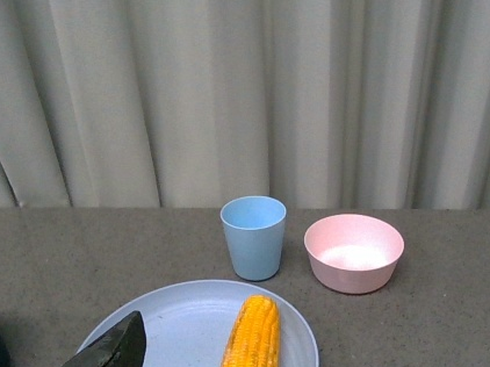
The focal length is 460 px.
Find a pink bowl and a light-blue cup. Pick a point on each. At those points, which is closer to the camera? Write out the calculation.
Pink bowl: at (355, 249), depth: about 60.6 cm
Light-blue cup: at (247, 251), depth: about 53.4 cm
Compare the depths: 53.4 < 60.6
Closer to the camera: light-blue cup
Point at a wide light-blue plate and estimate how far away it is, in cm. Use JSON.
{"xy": [191, 315], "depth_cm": 50.1}
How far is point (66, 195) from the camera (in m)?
0.733
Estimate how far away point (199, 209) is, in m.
0.717
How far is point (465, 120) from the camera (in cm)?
65.8
